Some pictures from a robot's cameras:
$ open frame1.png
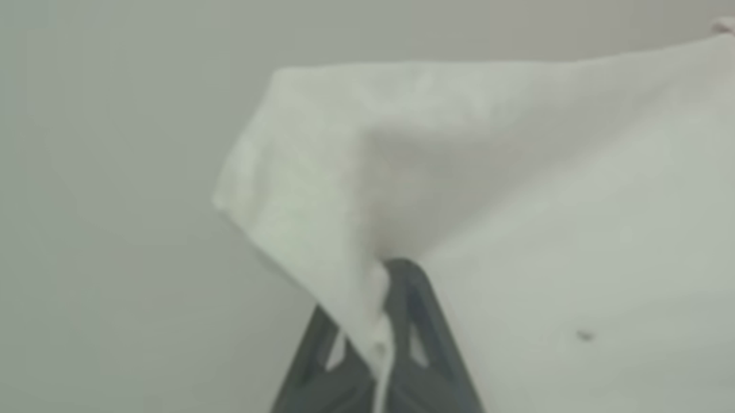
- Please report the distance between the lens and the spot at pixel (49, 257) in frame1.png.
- 33.0 centimetres
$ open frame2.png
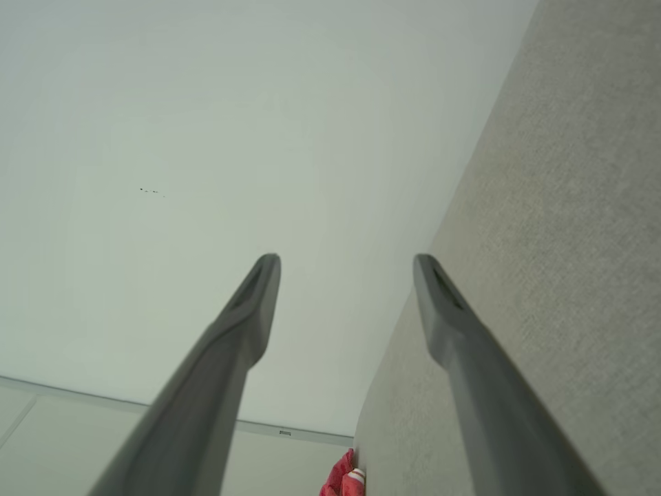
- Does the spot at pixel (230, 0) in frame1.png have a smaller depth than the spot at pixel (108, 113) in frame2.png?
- yes
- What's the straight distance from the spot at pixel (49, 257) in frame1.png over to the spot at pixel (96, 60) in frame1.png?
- 9.9 centimetres
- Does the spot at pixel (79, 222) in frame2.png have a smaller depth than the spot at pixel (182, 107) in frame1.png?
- no
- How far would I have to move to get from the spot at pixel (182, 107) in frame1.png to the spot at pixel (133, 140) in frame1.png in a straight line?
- 2.8 centimetres
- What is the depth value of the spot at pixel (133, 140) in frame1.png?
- 33.2 centimetres
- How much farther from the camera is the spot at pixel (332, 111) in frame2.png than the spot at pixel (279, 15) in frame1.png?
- 21.9 centimetres
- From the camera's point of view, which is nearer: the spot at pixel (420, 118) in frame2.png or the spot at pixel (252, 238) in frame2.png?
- the spot at pixel (420, 118) in frame2.png
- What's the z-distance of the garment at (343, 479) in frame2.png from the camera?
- 55.2 centimetres
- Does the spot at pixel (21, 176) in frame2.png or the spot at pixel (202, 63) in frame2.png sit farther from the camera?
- the spot at pixel (21, 176) in frame2.png
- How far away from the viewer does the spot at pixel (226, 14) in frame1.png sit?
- 32.6 centimetres
